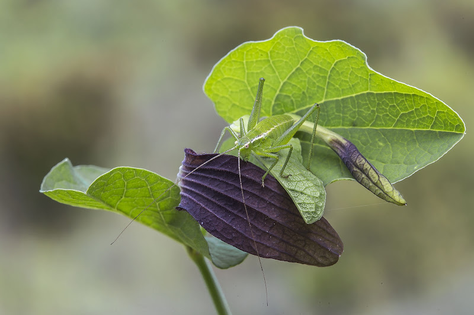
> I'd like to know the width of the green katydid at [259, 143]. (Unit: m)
0.01 m
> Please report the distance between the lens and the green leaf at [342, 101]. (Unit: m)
0.09 m
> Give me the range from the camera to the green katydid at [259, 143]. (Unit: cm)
10 cm
